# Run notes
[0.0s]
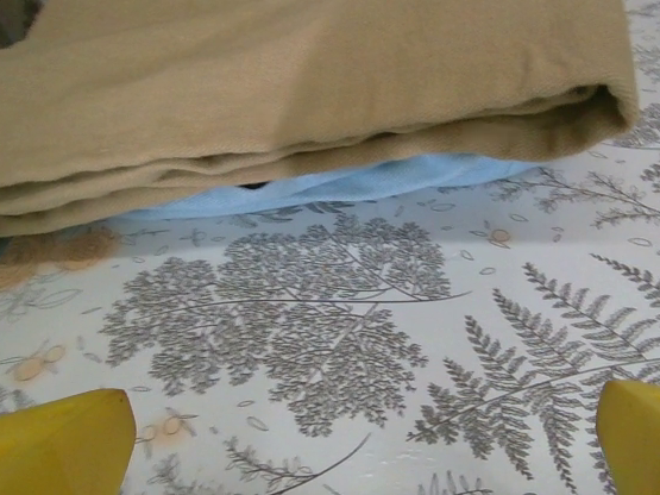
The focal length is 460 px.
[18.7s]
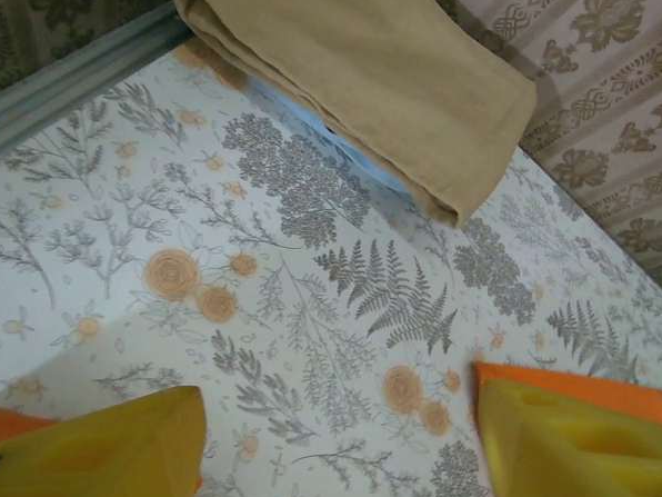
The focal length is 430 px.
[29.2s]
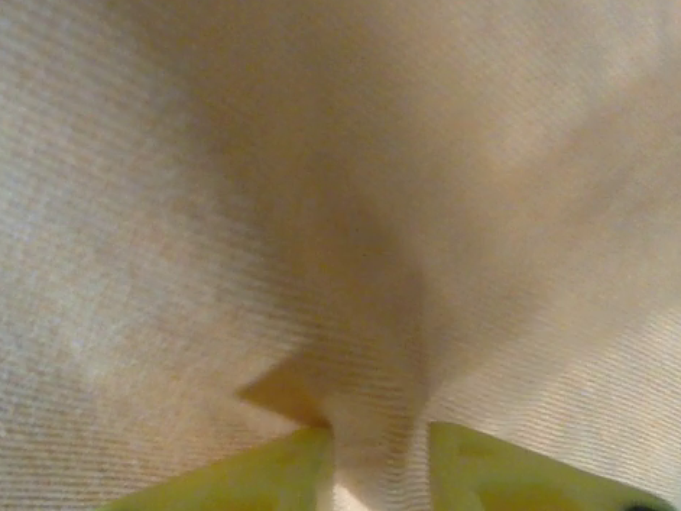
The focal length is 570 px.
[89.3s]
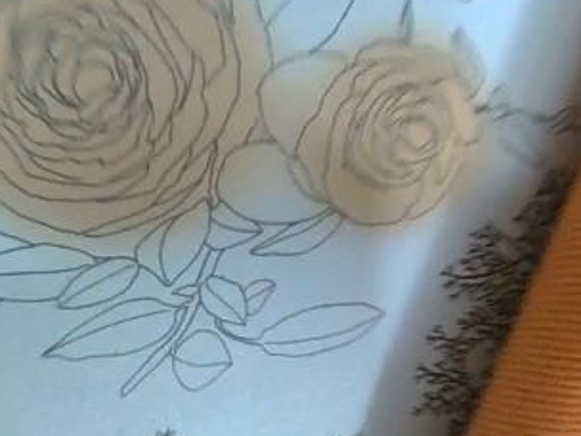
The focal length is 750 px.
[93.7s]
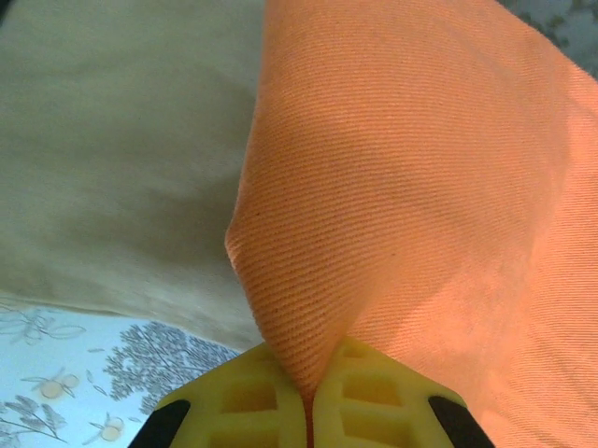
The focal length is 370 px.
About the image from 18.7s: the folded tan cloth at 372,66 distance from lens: 39.0 cm
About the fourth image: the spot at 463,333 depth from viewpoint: 12.4 cm
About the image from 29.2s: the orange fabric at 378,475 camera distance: 10.1 cm
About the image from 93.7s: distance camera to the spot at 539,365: 17.5 cm
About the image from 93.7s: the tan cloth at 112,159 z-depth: 20.0 cm
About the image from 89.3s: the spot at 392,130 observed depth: 10.5 cm
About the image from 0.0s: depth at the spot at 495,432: 15.5 cm
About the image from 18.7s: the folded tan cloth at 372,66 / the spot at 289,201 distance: 14.4 cm
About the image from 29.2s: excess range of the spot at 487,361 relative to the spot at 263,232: 3.0 cm
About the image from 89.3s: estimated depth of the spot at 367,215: 10.8 cm
